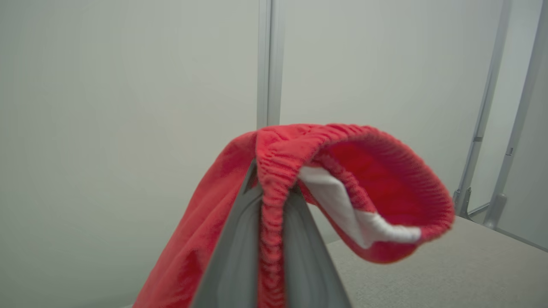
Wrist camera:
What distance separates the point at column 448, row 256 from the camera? Around 14.4 inches.
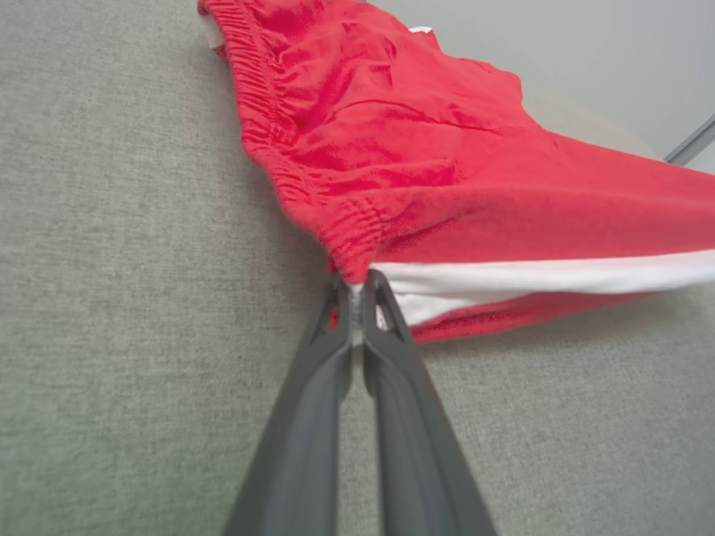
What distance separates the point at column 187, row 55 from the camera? Around 7.9 inches.
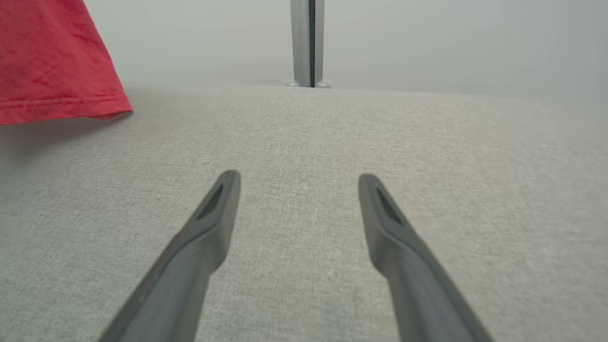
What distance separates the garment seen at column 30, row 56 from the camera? Around 8.9 inches.
